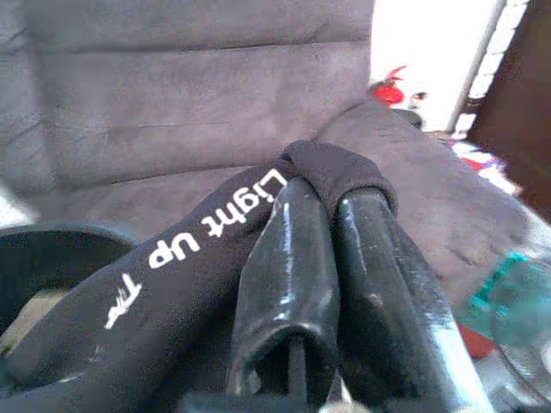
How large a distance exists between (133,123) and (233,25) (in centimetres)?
34.2

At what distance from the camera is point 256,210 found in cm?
10.3

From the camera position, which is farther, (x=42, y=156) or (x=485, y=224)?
(x=42, y=156)

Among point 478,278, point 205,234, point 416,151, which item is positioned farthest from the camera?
point 416,151

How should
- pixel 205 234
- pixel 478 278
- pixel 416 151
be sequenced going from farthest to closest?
pixel 416 151, pixel 478 278, pixel 205 234

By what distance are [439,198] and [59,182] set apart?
87.8 cm

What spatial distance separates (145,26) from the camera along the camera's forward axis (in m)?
0.80

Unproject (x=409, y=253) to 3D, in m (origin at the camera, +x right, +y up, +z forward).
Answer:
(0.024, -0.009, 0.063)

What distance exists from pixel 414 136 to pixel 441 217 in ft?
0.92

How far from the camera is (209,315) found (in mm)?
100

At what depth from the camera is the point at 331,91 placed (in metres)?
0.96

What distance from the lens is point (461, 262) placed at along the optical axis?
0.63 metres

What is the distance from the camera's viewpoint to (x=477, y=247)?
628 millimetres

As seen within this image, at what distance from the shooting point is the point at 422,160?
0.78 metres

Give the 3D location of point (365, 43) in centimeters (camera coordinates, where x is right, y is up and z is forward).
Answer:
(25.3, 44.8, 96.9)

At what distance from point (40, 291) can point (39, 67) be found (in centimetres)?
64.4

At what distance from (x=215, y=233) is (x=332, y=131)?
90.3 centimetres

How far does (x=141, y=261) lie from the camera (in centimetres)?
10.7

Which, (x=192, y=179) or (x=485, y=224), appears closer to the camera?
(x=485, y=224)

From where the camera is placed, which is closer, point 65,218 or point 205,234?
point 205,234

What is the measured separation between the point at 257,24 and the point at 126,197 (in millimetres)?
530

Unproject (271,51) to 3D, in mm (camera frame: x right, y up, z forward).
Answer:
(-9, 395, 900)

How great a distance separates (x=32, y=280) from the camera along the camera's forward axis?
1.245 feet
